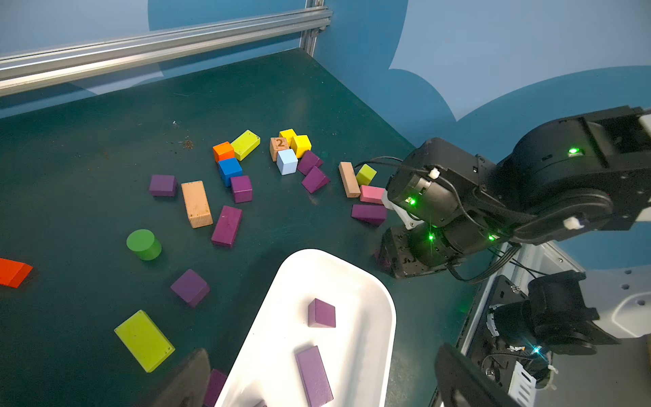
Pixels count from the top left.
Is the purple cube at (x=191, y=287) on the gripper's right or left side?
Left

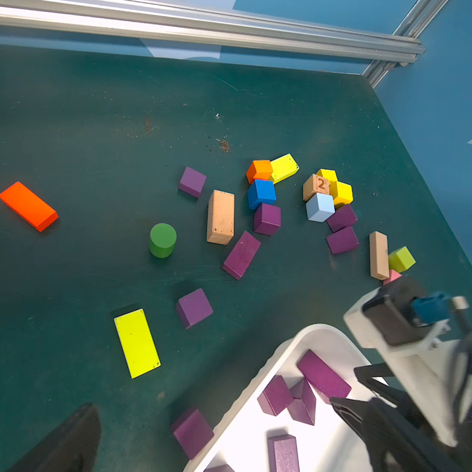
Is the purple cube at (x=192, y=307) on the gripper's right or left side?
Left

